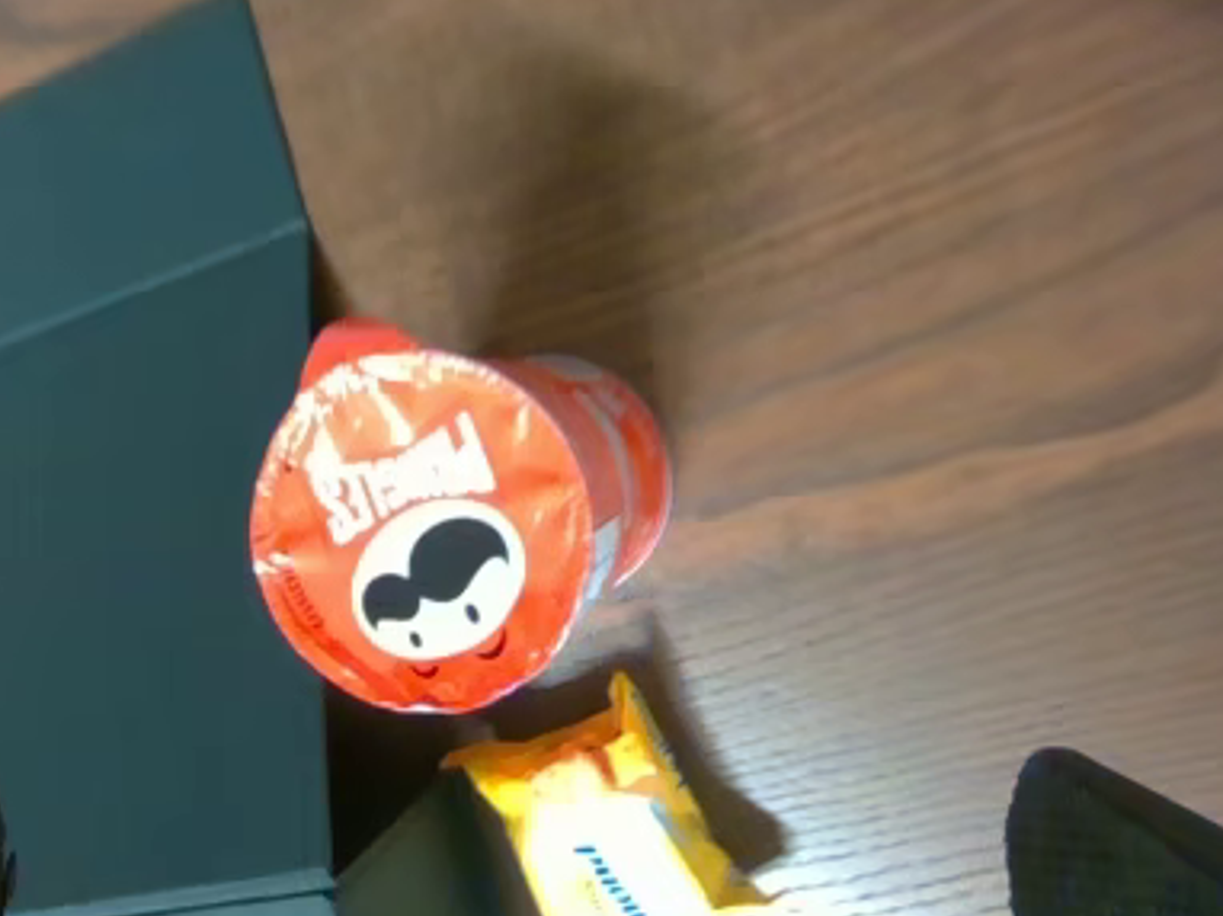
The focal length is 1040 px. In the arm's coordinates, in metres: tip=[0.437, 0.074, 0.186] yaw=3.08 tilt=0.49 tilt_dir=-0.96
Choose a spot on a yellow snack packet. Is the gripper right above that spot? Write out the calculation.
Yellow snack packet: pixel (632, 872)
Going straight down, the gripper lands at: (724, 551)
Offset right in the image ≈ -0.019 m
Offset up in the image ≈ -0.080 m
Image right, in the arm's axes = (cos(yaw), sin(yaw)) = (cos(3.08), sin(3.08)) = (-0.998, 0.062)
Image up, in the arm's axes = (-sin(yaw), cos(yaw)) = (-0.062, -0.998)
Move = offset right * image right + offset up * image up = -0.019 * (-0.998, 0.062) + (-0.080) * (-0.062, -0.998) = (0.024, 0.079) m
Goal = tip + move = (0.437, 0.074) + (0.024, 0.079) = (0.461, 0.153) m
Distance to move = sqrt(0.024^2 + 0.079^2) = 0.083 m
Lined up (within 0.02 m)? 0.083 >= 0.02, so no
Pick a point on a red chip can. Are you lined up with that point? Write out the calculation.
Red chip can: pixel (459, 504)
Going straight down, the gripper lands at: (724, 551)
Offset right in the image ≈ -0.040 m
Offset up in the image ≈ 0.020 m
Image right, in the arm's axes = (cos(yaw), sin(yaw)) = (cos(3.08), sin(3.08)) = (-0.998, 0.062)
Image up, in the arm's axes = (-sin(yaw), cos(yaw)) = (-0.062, -0.998)
Move = offset right * image right + offset up * image up = -0.040 * (-0.998, 0.062) + 0.020 * (-0.062, -0.998) = (0.039, -0.022) m
Goal = tip + move = (0.437, 0.074) + (0.039, -0.022) = (0.476, 0.052) m
Distance to move = sqrt(0.039^2 + (-0.022)^2) = 0.045 m
Lined up (within 0.02 m)? 0.045 >= 0.02, so no
